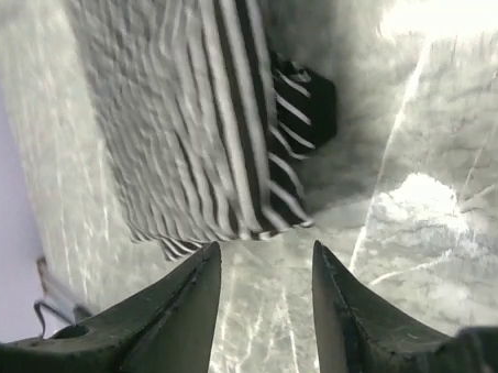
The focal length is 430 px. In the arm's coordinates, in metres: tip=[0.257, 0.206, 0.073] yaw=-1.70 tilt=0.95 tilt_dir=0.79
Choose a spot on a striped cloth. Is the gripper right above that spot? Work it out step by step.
Striped cloth: pixel (203, 111)
Where the gripper would land: (376, 208)
Gap right in the picture ≈ -0.053 m
Gap up in the picture ≈ 0.042 m
Picture right, in the arm's axes = (cos(yaw), sin(yaw)) = (cos(-1.70), sin(-1.70)) = (-0.129, -0.992)
Picture up, in the arm's axes = (-sin(yaw), cos(yaw)) = (0.992, -0.129)
Move = gap right * picture right + gap up * picture up = -0.053 * (-0.129, -0.992) + 0.042 * (0.992, -0.129) = (0.049, 0.047) m
Goal = tip + move = (0.257, 0.206) + (0.049, 0.047) = (0.306, 0.253) m
Distance to move = sqrt(0.049^2 + 0.047^2) = 0.068 m
Lined up (within 0.02 m)? 0.068 >= 0.02, so no
